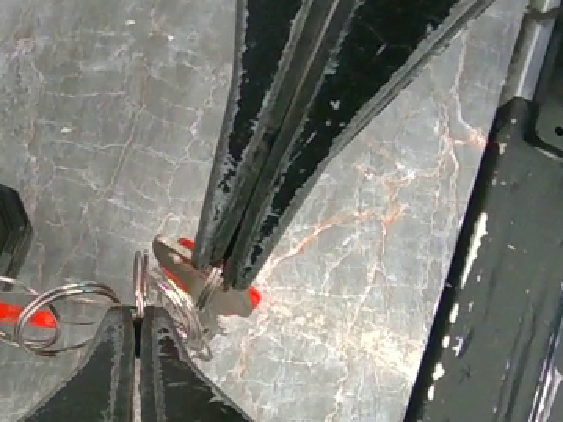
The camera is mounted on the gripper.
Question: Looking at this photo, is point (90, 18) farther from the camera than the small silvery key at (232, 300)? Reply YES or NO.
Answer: YES.

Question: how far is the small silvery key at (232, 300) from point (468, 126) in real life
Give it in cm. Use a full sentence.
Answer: A string stretched from point (468, 126) to the small silvery key at (232, 300) would measure 32.8 centimeters.

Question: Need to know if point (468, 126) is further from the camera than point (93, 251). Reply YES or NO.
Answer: YES.

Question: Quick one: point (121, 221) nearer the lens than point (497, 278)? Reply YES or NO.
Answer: YES.

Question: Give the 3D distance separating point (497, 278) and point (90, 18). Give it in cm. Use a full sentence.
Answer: The actual distance between point (497, 278) and point (90, 18) is close to 27.1 centimeters.

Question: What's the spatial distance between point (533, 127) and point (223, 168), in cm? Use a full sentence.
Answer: The real-world distance between point (533, 127) and point (223, 168) is approximately 36.0 centimeters.

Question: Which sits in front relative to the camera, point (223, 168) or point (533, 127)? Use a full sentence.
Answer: For point (223, 168) versus point (533, 127), closer to the camera is point (223, 168).

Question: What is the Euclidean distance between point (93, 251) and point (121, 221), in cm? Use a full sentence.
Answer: Point (93, 251) and point (121, 221) sit about 2.2 centimeters from each other.

